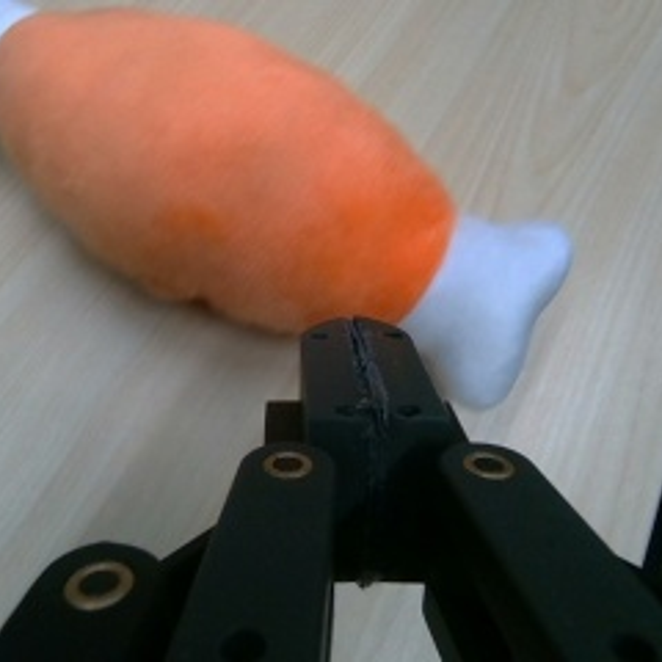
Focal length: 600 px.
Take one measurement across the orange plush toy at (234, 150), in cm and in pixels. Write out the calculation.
Actual size ≈ 6.6 cm
Edge pixels: (160, 293), (285, 53)
Size in pixels = sqrt((285 - 160)^2 + (293 - 53)^2) = 271 px
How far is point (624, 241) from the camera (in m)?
0.200
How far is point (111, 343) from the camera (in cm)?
16.6
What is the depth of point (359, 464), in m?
0.080
